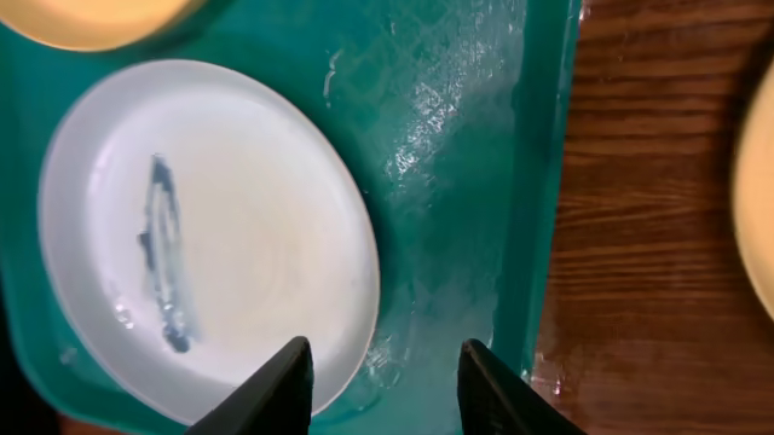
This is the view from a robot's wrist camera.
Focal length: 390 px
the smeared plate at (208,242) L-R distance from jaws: 3.6 in left.
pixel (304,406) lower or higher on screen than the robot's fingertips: Lower.
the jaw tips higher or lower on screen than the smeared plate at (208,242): Lower.
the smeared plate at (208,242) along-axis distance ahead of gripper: 4.3 in.
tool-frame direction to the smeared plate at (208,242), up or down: Down.
